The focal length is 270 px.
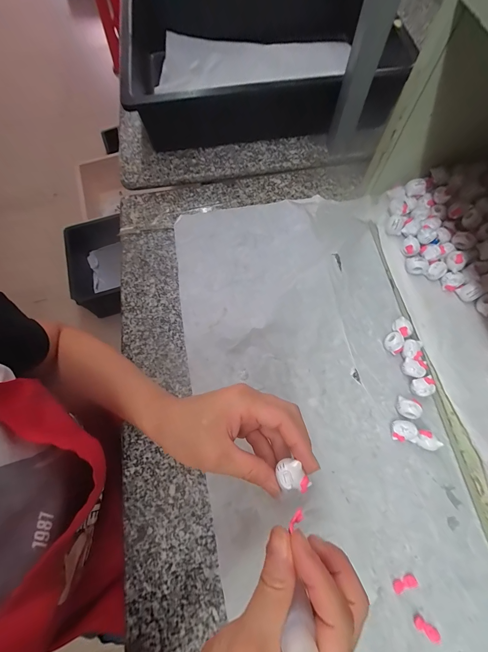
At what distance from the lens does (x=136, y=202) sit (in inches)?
18.09

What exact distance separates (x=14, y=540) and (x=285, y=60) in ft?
2.71

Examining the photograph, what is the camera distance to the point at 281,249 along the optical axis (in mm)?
413

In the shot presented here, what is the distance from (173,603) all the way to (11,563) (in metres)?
0.17

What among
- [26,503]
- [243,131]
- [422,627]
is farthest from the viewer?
[243,131]

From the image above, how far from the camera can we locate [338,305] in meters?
0.38

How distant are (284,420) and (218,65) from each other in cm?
67.6

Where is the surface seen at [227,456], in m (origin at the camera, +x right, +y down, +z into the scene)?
(-0.012, 0.096, 0.201)

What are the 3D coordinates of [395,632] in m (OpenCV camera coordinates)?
(0.146, 0.295, 0.265)

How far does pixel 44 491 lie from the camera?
0.699 feet

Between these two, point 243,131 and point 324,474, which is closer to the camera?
point 324,474

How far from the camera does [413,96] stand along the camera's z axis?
0.989 ft

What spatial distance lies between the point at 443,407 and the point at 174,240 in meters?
0.43

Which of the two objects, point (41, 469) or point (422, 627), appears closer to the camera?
point (41, 469)

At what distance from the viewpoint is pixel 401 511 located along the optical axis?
11.76 inches

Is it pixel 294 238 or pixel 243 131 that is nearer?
pixel 294 238

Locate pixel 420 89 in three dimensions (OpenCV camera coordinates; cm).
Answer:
(19.1, -25.4, 29.6)

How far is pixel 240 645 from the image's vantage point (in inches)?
5.53

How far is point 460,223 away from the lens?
37.5 cm

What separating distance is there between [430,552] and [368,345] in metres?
0.23

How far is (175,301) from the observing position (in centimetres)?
39.4

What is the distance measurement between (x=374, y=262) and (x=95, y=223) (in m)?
1.22

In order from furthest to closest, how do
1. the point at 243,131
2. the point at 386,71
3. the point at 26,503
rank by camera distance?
the point at 243,131 → the point at 386,71 → the point at 26,503
